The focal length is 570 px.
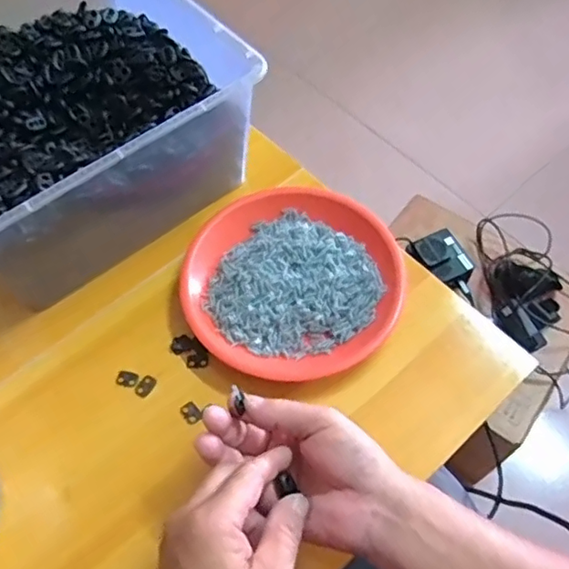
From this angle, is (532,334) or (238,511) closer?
(238,511)

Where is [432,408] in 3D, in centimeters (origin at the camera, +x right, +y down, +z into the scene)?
(12.0, 10.0, 46.4)

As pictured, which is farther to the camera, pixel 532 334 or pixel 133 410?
pixel 532 334

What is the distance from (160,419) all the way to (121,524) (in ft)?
0.270

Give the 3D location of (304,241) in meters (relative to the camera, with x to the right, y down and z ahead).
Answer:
(0.018, -0.040, 0.528)

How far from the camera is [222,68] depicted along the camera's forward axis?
54.7cm

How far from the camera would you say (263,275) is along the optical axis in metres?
0.509

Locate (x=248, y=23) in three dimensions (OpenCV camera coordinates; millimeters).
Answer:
(-120, -875, 1926)

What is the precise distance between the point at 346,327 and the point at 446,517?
0.598ft

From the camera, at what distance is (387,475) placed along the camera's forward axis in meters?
0.362

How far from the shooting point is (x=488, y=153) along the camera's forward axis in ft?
5.366

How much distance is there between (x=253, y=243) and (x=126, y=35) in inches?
9.71

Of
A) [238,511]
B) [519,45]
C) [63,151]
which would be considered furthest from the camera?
[519,45]

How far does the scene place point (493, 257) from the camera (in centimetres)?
84.5

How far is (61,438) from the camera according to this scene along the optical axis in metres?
0.470

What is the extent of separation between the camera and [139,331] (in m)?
0.516

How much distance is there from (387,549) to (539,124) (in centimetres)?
139.3

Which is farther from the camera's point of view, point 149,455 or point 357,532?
point 149,455

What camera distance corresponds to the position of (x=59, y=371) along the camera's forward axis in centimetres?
50.4

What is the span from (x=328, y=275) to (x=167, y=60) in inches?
10.23

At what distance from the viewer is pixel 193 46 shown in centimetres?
57.0

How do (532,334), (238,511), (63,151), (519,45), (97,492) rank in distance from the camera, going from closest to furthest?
1. (238,511)
2. (97,492)
3. (63,151)
4. (532,334)
5. (519,45)
